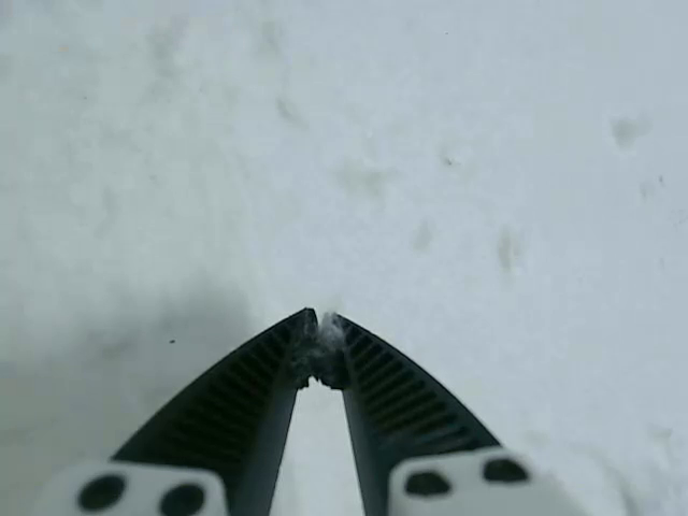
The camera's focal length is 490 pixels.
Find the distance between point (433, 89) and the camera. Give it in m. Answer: 0.164
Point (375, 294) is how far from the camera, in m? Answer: 0.145
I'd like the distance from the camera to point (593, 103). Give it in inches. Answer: 7.4
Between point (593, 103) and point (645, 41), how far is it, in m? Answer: 0.046
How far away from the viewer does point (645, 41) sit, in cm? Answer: 20.3
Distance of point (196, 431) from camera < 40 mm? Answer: no
